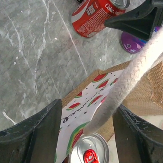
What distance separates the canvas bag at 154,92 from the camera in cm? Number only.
25.5
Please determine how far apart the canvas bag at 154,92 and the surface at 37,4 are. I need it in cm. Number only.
26.5
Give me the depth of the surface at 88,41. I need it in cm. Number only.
37.0
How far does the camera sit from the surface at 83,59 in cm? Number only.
35.4
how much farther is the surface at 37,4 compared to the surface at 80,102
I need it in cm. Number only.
4.9
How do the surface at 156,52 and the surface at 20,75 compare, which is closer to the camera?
surface at 156,52
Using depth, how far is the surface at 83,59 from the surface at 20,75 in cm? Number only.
13.1
